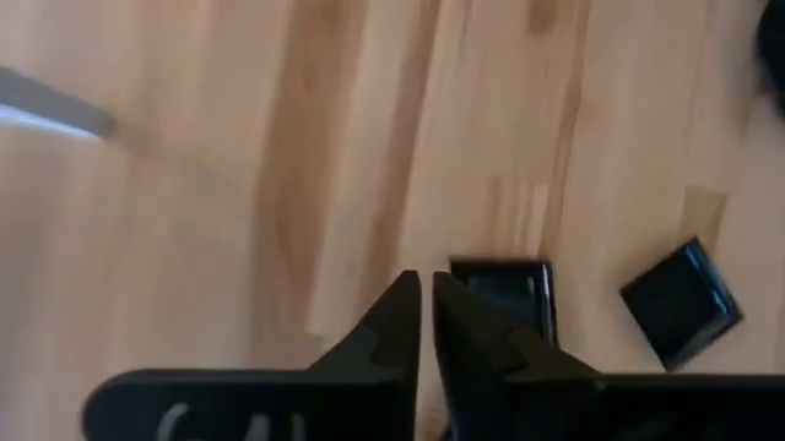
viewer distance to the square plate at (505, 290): 0.232 metres
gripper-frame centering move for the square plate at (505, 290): right: 0.054 metres, down: 0.061 metres
